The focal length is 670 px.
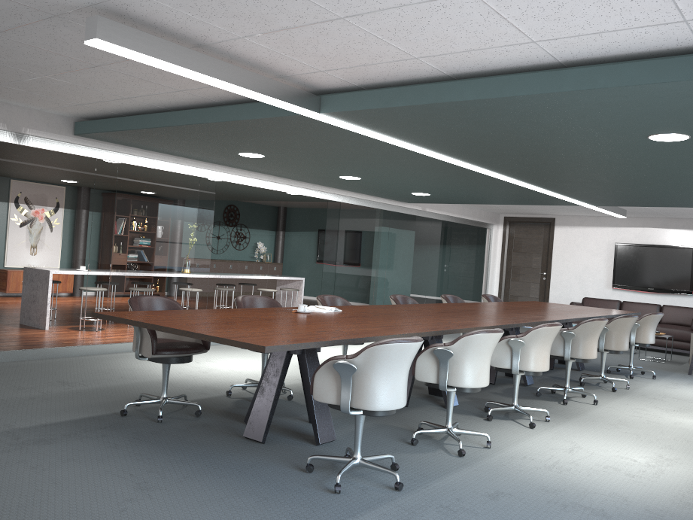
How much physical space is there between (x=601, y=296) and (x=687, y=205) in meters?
4.40

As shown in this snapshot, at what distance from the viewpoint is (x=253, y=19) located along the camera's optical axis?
121 inches

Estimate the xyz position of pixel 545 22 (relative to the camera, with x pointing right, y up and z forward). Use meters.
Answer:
(0.85, 1.01, 2.84)

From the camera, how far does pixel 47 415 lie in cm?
419

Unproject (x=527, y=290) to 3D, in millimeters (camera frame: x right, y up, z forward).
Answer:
(3521, -601, 13019)

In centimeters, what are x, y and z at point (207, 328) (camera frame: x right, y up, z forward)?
(-72, -36, 347)

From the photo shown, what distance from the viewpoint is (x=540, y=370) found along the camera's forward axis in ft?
15.9

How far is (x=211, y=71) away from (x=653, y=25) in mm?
2138

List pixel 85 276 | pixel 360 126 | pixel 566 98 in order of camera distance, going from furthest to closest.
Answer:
pixel 85 276, pixel 360 126, pixel 566 98

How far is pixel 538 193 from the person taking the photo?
787cm

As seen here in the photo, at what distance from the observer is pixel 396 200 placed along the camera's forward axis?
10.2 m

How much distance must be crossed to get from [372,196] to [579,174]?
13.6 feet

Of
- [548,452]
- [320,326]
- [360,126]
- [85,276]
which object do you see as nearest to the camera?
[320,326]

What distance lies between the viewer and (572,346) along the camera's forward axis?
580 centimetres

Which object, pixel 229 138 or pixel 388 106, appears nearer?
pixel 388 106

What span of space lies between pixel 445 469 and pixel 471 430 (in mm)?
571

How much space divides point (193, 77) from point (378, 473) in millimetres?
2316

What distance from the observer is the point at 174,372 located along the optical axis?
588cm

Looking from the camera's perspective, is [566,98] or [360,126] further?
[360,126]

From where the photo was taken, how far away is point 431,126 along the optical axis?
14.5 ft

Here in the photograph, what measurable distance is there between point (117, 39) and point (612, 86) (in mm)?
2339

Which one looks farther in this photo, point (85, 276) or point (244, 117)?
point (85, 276)

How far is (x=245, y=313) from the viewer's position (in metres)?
4.41
